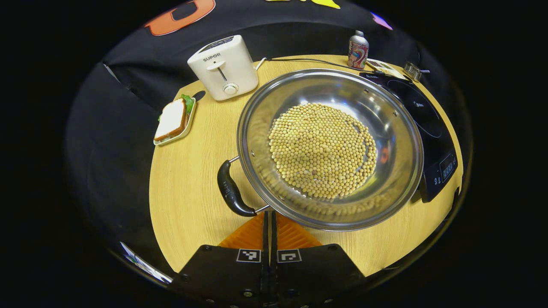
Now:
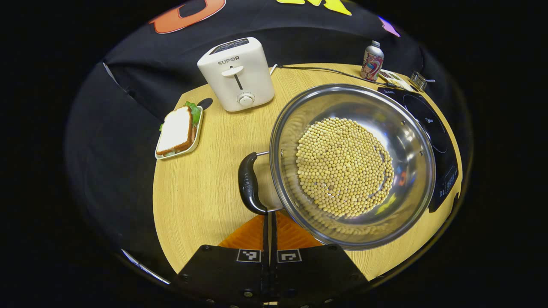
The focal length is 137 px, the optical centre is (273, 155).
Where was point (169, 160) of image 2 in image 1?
[165, 146]
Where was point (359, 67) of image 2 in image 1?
[347, 57]
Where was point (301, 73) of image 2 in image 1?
[287, 64]
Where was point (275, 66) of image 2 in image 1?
[264, 59]
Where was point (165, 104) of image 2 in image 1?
[164, 98]
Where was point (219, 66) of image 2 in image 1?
[205, 62]
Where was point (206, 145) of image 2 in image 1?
[197, 130]
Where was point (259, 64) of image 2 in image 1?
[241, 58]
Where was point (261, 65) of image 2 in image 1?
[243, 59]
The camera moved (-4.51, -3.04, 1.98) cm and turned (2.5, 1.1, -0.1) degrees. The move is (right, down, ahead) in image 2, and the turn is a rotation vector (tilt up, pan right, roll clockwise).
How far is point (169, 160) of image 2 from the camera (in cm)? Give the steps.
Match in image 1: (165, 146)
Lens distortion: too large to triangulate
Depth ≈ 26.2 cm
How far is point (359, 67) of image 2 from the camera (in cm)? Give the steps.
Match in image 1: (347, 57)
Lens distortion: too large to triangulate
Depth ≈ 33.1 cm
